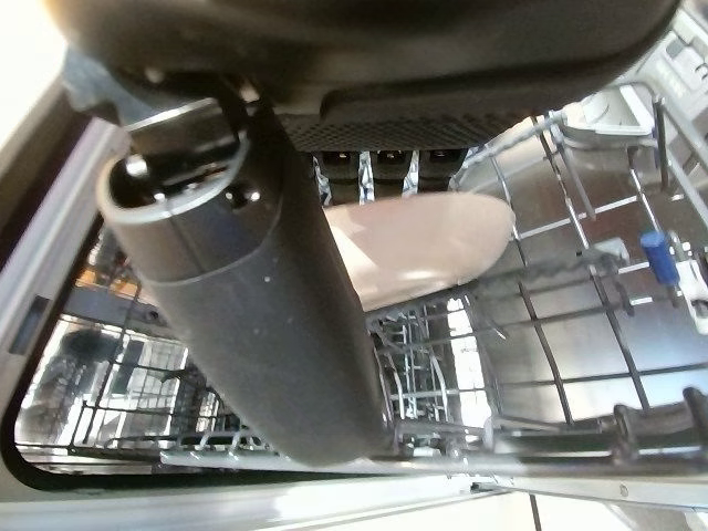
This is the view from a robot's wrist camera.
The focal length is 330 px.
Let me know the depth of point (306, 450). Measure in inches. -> 3.5 inches
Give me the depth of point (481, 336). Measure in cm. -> 25.0 centimeters
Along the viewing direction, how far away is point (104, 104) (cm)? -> 4.8 centimeters
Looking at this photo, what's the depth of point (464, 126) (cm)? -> 7.3 centimeters
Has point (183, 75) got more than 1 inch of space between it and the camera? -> Yep
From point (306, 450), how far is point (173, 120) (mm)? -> 81 millimeters
